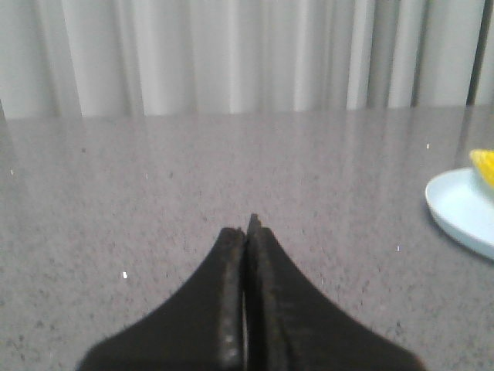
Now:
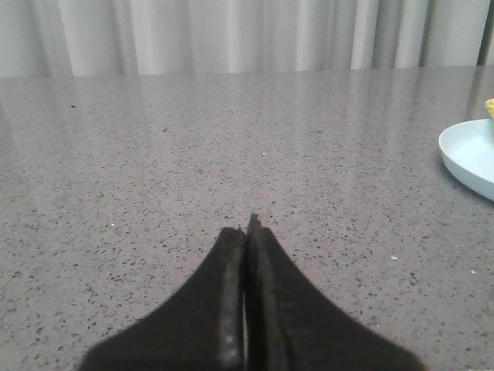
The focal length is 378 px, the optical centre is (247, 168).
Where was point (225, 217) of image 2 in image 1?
hidden
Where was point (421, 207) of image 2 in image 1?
[409, 256]
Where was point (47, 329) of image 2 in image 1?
out of view
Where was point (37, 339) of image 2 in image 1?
out of view
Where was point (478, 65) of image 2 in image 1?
[468, 105]
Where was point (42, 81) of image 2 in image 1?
[52, 121]
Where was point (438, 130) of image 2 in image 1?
[427, 175]
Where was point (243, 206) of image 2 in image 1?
hidden
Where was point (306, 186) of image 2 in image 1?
[302, 234]
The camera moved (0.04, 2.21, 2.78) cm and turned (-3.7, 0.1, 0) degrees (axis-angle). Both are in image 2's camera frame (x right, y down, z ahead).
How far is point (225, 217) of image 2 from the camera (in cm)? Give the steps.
Same point in image 1: hidden, so can't triangulate
Estimated depth ≈ 27.9 cm
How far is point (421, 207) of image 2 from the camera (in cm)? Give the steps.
Same point in image 1: (409, 256)
Lens distortion: small
With the camera's turn undone = (409, 256) rotated by (3.7, -0.1, 0) degrees = (406, 231)
Parallax in y = 231 - 207 = 24 px
Pixels from centre = 231 - 168 = 63 px
Depth = (focal length · move down - pixels from centre · move ahead) / parallax = (378 · 2.21 - 63 · 2.78) / 24 = (835.38 - 175.14) / 24 = 660.24 / 24 = 27.5 cm
